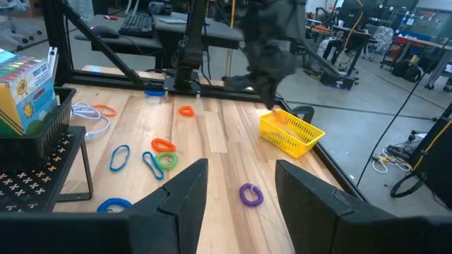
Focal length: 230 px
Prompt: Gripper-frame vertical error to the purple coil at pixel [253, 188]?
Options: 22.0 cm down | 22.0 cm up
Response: 22.0 cm down

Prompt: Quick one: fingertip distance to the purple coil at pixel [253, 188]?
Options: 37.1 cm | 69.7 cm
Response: 37.1 cm

